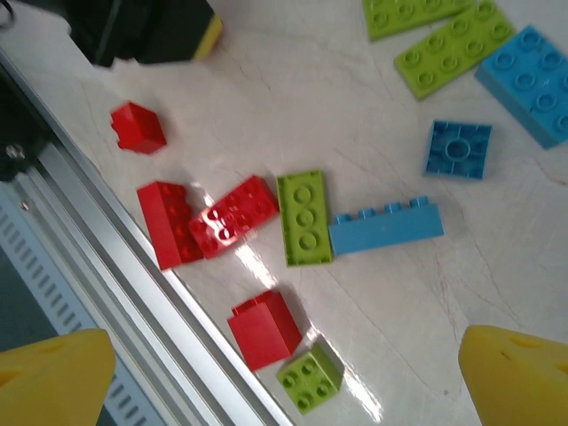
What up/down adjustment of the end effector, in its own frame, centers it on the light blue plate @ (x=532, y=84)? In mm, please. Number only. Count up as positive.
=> 52
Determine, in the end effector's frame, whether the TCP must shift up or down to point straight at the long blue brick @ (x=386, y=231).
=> down
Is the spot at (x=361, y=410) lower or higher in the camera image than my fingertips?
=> Lower.
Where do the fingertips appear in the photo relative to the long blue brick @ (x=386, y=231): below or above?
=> Below.
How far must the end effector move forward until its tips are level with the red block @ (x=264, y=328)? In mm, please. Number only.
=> 101
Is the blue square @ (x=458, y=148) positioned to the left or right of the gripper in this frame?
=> right
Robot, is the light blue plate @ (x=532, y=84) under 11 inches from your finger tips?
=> Yep.
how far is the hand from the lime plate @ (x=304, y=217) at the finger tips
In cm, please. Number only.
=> 15.2
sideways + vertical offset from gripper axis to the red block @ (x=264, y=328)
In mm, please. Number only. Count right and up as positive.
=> [-12, -92]
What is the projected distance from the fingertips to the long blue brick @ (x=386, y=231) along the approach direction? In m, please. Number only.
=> 0.111
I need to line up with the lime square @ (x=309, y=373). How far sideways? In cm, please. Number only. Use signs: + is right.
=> 1.7
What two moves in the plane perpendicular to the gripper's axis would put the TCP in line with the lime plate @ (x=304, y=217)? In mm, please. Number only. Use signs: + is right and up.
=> [15, -36]
